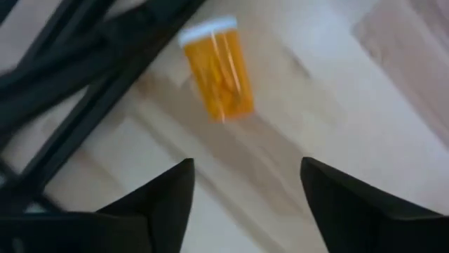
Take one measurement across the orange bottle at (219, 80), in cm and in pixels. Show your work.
Actual size ≈ 7.7 cm
Edges: (206, 22), (228, 119)
Apparent size = √((228 - 206)² + (119 - 22)²) = 99 px
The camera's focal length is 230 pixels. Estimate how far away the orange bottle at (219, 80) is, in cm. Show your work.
Depth = focal length · actual size / apparent size = 230 · 7.7 / 99 = 17.9 cm
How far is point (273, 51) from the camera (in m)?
0.192
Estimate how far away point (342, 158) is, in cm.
21.0
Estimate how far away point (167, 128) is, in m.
0.217
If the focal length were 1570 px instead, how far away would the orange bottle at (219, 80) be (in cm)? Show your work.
Depth = focal length · actual size / apparent size = 1570 · 7.7 / 99 = 122.1 cm
